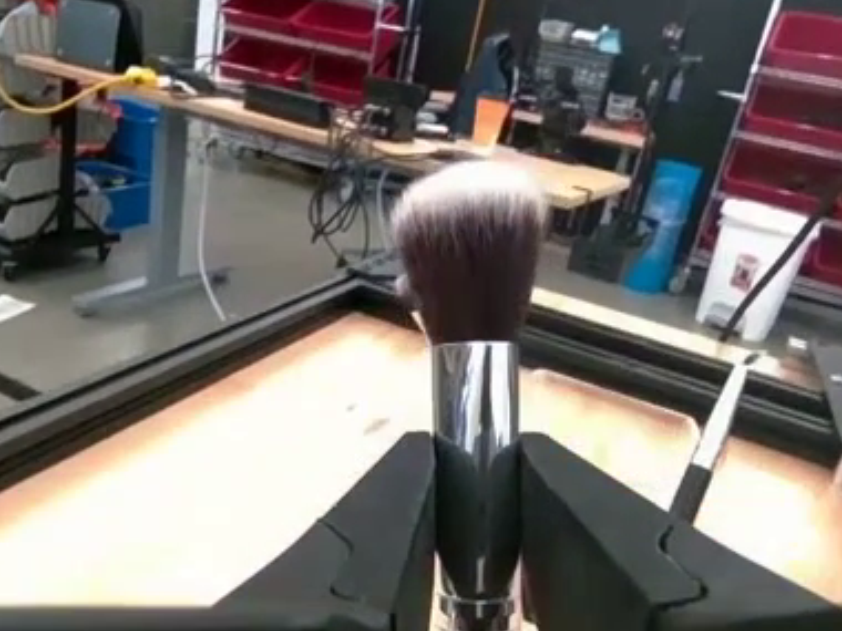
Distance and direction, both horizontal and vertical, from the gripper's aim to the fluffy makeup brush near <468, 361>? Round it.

0 cm to the left, 2 cm up

